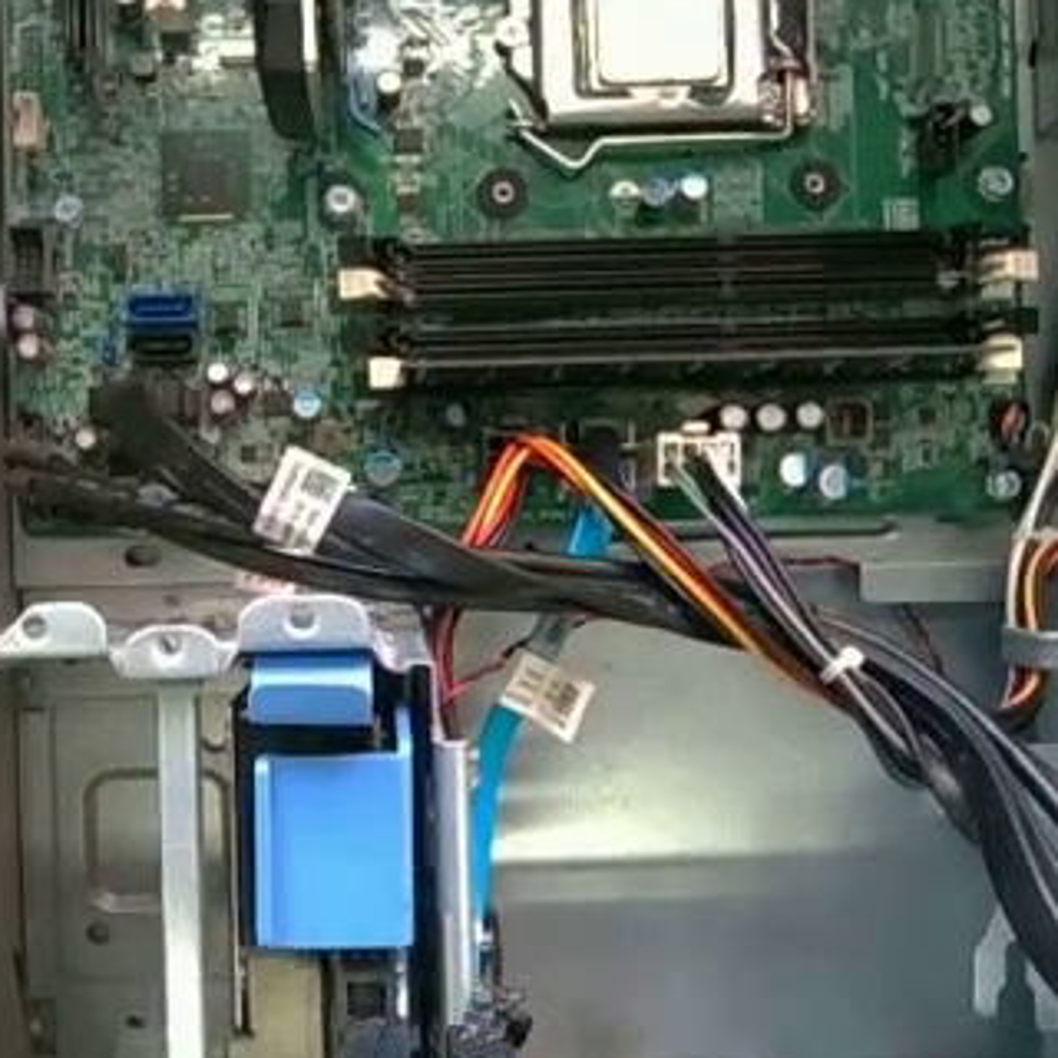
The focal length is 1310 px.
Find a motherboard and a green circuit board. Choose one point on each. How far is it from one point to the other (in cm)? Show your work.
Motherboard: pixel (474, 100), depth ≈ 31.6 cm
Green circuit board: pixel (153, 176), depth ≈ 31.7 cm
Offset in the image plane ≈ 8.0 cm
Depth offset = 31.7 - 31.6 = 0.1 cm
Distance = sqrt(offset in the image plane^2 + depth offset^2) = sqrt(8.0^2 + 0.1^2) = 8.0 cm
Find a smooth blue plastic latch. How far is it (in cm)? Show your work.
Position in the image: (328, 811)
Edge pixels: (332, 755), (332, 950)
Span in the image = 950 - 755 = 195 px
True span ≈ 2.6 cm
Distance from the camera = focal length * true span / span in the image = 1310 * 2.6 / 195 = 17.5 cm
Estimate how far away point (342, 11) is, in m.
0.28
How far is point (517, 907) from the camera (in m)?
0.34
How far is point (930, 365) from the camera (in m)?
0.31
